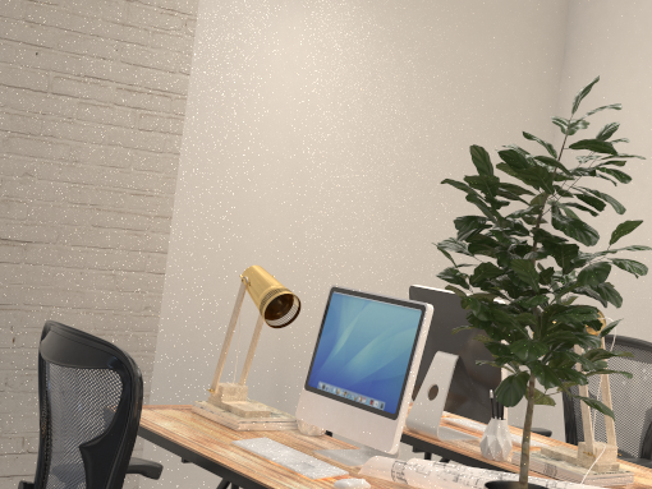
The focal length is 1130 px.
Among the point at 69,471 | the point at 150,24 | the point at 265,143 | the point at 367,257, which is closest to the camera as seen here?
the point at 69,471

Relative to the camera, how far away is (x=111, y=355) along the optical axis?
8.77 feet

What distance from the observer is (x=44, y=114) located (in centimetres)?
412

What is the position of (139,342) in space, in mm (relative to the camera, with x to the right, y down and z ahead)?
(-694, 368, 4399)

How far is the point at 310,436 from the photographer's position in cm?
360

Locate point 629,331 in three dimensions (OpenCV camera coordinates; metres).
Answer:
(1.36, 0.39, 5.01)

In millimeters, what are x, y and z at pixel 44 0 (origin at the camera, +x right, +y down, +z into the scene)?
(-982, -858, 4078)

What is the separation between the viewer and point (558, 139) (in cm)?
548

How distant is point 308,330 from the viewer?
4.81 metres

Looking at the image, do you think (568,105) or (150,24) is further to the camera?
(568,105)

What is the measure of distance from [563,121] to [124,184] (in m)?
2.22

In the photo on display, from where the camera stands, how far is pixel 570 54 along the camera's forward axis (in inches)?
215

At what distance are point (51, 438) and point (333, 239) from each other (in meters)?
2.06

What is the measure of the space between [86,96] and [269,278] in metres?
1.10

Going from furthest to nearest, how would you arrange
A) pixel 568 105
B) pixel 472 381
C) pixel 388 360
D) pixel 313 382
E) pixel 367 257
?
pixel 568 105 > pixel 367 257 > pixel 472 381 > pixel 313 382 > pixel 388 360

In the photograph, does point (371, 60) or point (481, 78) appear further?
point (481, 78)

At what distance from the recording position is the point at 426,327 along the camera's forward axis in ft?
10.2

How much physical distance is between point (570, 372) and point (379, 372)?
3.01 ft

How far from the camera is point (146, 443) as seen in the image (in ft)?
14.6

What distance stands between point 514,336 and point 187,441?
4.03ft

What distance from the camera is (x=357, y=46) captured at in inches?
190

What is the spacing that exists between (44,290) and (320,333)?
1205 millimetres

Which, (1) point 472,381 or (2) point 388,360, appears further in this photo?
(1) point 472,381
